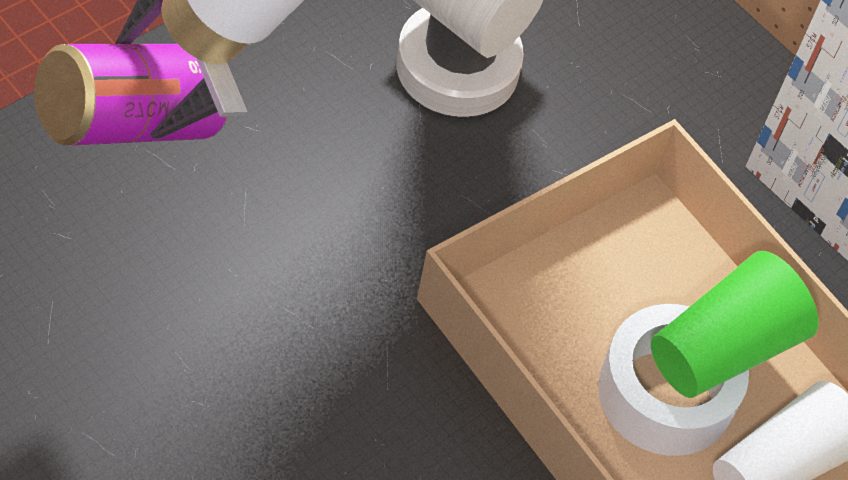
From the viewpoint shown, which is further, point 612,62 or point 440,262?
point 612,62

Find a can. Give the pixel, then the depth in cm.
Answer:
(116, 93), 113.8 cm

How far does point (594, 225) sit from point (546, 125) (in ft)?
0.372

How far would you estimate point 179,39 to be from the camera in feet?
3.642

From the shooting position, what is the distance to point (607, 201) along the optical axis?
153.9 cm

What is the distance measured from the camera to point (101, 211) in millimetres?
1480

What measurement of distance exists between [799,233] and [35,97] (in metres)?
0.706

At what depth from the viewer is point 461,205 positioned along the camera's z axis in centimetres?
152.4

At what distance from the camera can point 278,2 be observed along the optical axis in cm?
107.1

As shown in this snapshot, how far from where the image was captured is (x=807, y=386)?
4.786 ft

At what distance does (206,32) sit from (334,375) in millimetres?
404

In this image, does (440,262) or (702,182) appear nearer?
(440,262)

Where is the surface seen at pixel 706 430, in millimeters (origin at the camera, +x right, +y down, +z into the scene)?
(221, 149, 1380)

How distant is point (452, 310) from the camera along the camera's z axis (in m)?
1.415

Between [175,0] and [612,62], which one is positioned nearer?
[175,0]

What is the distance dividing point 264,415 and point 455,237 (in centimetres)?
20.8

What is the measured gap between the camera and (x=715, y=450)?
55.77 inches

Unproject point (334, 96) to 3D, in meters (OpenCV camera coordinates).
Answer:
(-0.080, -0.128, 1.573)
